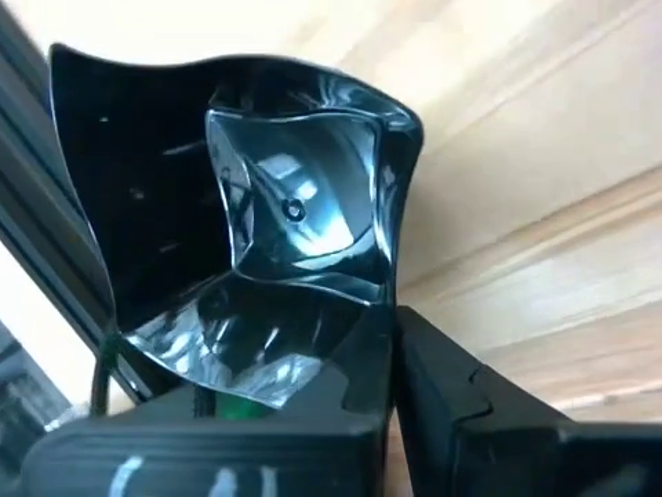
I'd like the distance from the camera to the point at (403,54). A rough figure will do. 0.11m
Out of the point at (424,431) and the point at (447,251), which one is the farther away? The point at (447,251)
how far away is the point at (208,126) from the camera in this shot
A rough figure will do. 0.12m
The point at (538,247): more than 0.048m from the lens or not? (yes/no) Yes
Looking at this photo, what's the depth of the point at (126,290)? A rough figure will do. 0.13m
Quick one: depth of the point at (502,283)? A rough figure will do. 0.13m
Kindly provide the distance between the point at (126,290) and the point at (447,251). A rough figure will do. 0.09m
